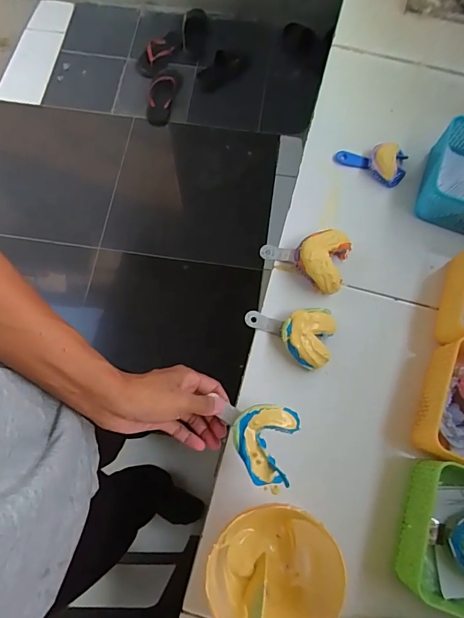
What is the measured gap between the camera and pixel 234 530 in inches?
16.16

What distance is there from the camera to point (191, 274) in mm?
1474

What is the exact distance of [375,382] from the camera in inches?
19.63

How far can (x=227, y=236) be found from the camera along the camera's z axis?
1.456m

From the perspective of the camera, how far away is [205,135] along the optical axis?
1604 mm

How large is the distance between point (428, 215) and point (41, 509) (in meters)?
0.542

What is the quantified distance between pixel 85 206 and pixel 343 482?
1.402 m

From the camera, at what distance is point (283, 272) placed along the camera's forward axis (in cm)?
52.9

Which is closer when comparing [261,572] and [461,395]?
[261,572]

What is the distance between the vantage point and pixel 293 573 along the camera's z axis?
41.1 centimetres

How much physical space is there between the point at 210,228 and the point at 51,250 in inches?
22.69

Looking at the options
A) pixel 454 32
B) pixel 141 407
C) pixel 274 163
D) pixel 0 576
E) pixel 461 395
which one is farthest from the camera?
pixel 274 163

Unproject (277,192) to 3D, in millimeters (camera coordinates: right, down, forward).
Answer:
(166, -426, 1466)

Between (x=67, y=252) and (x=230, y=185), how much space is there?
2.154 ft

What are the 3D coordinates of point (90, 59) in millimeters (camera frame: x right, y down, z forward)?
(-597, -1055, 1699)

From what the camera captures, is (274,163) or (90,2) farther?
(90,2)

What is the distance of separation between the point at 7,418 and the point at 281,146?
143.9 cm

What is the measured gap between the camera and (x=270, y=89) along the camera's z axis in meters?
1.622

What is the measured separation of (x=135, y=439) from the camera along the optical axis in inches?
44.35

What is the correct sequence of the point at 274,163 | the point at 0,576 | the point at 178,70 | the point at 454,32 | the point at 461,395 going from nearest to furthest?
1. the point at 0,576
2. the point at 461,395
3. the point at 454,32
4. the point at 274,163
5. the point at 178,70

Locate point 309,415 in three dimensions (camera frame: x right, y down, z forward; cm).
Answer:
(9.7, 13.3, 50.4)

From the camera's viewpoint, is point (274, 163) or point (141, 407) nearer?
point (141, 407)

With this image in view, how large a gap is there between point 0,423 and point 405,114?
2.149 feet
